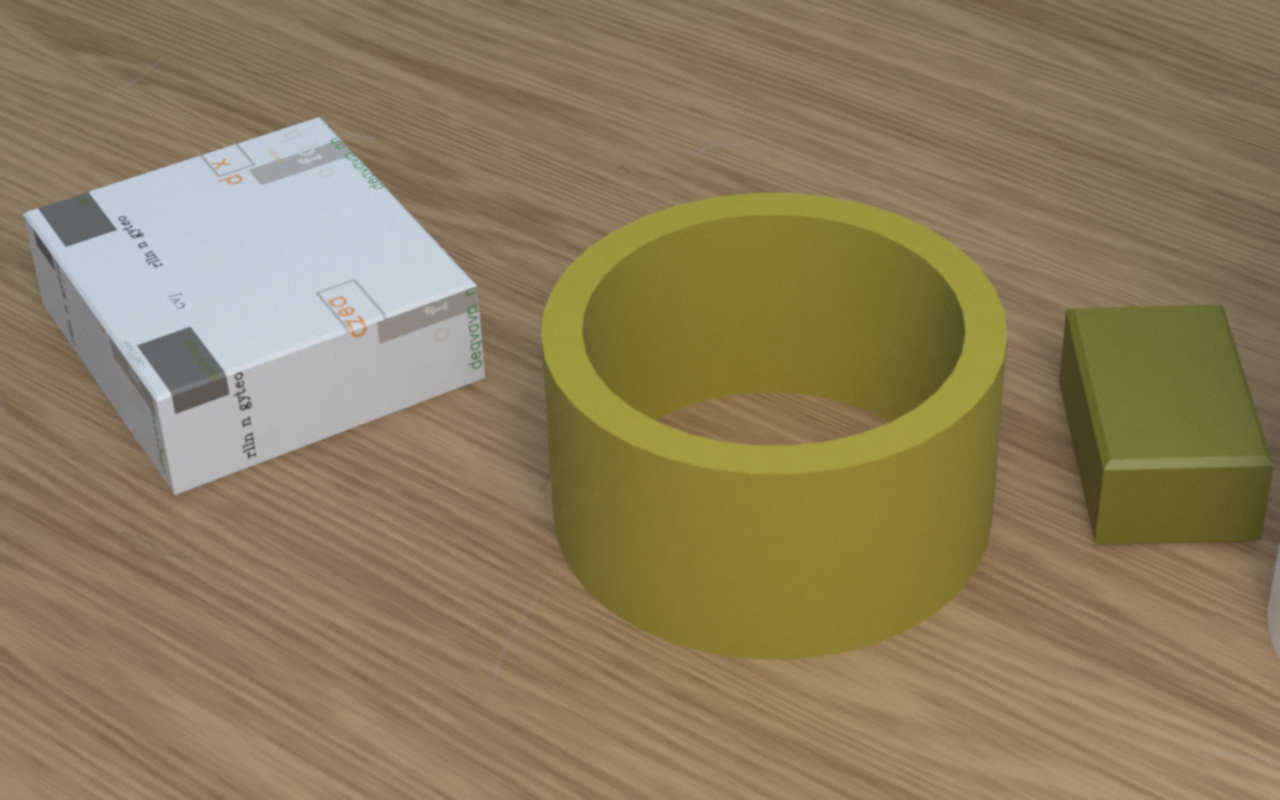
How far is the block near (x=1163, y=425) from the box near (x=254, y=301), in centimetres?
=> Around 19.5 cm.
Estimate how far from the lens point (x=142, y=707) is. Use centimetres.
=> Maybe 48.3 cm.
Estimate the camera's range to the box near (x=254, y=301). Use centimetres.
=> About 54.0 cm from the camera.
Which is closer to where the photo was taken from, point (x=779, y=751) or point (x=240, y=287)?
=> Point (x=779, y=751), it seems.
